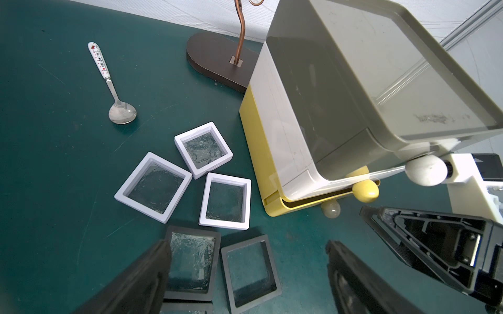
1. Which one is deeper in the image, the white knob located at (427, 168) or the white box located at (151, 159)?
The white box is the more distant one.
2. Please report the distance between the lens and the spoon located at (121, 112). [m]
It's about 0.267 m away.
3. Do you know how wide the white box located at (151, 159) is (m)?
Probably around 0.071 m.
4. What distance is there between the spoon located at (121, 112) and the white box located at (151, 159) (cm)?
Close to 8.7 cm.
